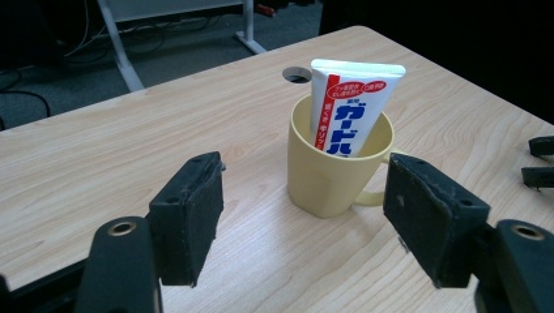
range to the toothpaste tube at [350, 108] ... 0.20 metres.
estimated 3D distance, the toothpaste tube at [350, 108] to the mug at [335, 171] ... 0.05 metres.
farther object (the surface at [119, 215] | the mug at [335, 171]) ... The surface at [119, 215].
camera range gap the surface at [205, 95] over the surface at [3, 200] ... 0.13 metres.
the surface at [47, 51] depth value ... 1.21 metres.
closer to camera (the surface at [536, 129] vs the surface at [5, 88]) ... The surface at [536, 129].
